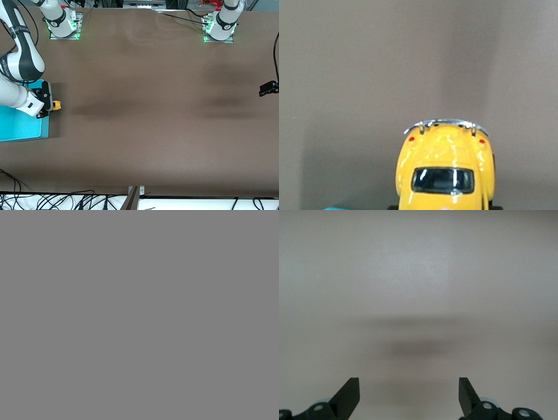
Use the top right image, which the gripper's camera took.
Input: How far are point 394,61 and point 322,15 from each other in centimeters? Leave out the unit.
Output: 9.8
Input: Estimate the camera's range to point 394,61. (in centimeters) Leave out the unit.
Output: 34.5
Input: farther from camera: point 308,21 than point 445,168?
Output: Yes
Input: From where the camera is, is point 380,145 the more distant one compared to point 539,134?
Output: Yes
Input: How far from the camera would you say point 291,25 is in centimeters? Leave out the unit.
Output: 37.9
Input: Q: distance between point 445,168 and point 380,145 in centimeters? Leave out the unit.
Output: 22.6
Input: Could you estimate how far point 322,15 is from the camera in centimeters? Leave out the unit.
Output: 36.8
